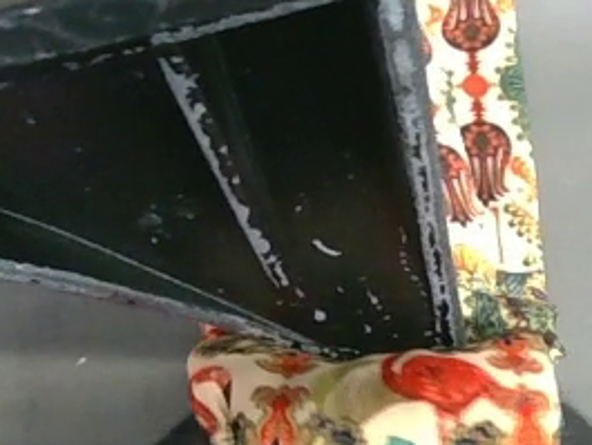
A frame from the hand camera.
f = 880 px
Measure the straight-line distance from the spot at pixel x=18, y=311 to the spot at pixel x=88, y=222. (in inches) about 2.3in
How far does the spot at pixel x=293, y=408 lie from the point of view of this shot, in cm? about 11.2cm
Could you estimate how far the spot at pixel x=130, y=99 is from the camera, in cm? about 9.8cm
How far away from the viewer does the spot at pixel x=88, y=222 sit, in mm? about 109mm
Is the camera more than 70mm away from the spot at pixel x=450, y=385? yep
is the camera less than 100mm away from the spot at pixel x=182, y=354 nope
